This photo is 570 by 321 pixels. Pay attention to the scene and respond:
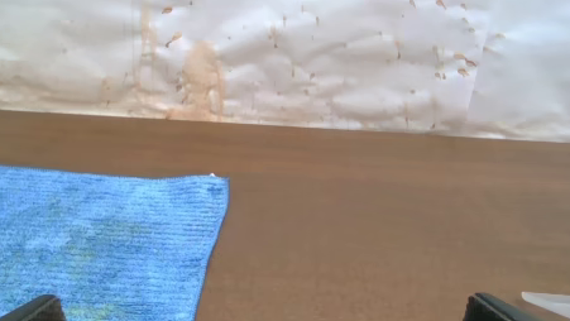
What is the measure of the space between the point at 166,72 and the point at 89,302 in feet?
1.256

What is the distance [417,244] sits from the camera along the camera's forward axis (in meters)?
0.401

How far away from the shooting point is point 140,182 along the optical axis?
454 mm

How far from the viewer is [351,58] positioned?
1.941 feet

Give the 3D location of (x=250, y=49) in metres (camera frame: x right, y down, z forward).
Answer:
(-0.050, -0.158, 0.586)

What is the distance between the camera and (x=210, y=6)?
0.561 meters

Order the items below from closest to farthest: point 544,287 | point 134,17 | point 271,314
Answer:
point 271,314 → point 544,287 → point 134,17

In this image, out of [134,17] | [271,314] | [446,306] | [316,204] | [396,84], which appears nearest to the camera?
[271,314]

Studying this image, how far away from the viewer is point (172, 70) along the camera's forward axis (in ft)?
1.956

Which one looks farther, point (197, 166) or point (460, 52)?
point (460, 52)

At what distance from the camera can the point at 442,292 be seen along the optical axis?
34.9 cm

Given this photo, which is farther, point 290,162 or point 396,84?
point 396,84

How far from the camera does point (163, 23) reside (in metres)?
0.568

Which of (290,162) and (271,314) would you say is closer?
(271,314)

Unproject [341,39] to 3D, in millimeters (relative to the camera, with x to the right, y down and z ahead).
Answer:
(78, -168, 581)

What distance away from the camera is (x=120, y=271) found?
1.088 feet

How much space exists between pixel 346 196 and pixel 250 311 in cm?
19.9

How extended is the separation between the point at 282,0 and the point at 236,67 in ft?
0.365

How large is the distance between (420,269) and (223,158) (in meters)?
0.271

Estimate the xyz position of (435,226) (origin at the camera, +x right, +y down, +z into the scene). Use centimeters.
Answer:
(15.3, 6.8, 42.9)

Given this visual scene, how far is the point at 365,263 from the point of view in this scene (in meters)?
0.373

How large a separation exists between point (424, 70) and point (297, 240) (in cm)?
34.3

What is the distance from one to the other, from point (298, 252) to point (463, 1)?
0.412m
